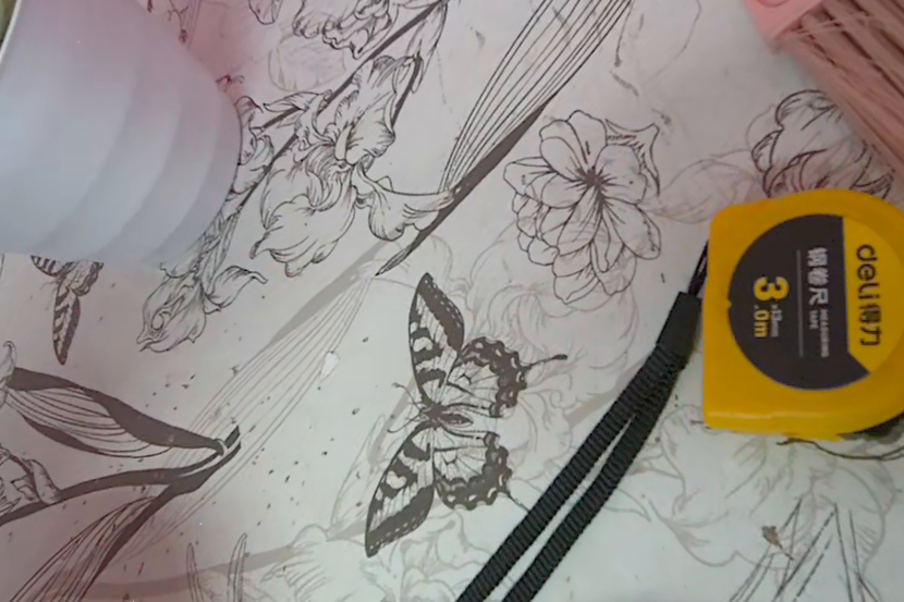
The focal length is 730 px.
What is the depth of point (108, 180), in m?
0.288
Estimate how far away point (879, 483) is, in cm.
17.8
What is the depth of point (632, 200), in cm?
23.4
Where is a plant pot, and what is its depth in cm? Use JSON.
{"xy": [88, 166], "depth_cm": 27.9}
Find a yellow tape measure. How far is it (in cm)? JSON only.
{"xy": [829, 302], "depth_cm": 17.0}
